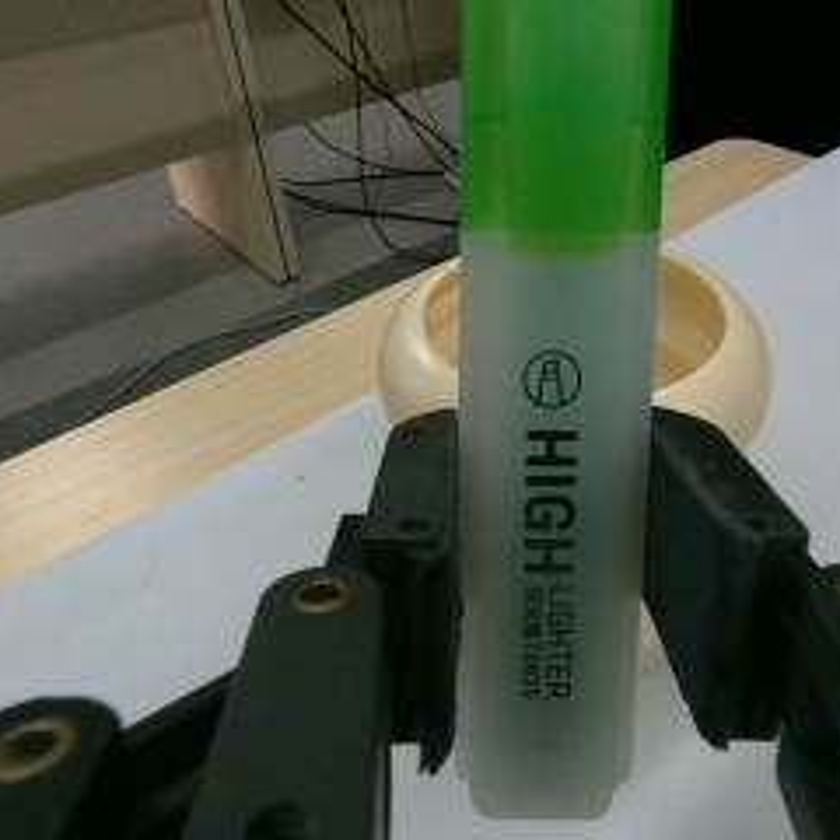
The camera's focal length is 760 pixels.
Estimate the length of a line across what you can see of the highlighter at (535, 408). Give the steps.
Physical size ≈ 2.3 cm
Endpoints: (459, 408), (648, 410)
Size in pixels = √((648 - 459)² + (410 - 408)²) = 189 px
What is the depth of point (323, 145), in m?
2.24
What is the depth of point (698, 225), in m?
0.45
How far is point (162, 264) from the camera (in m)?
1.90
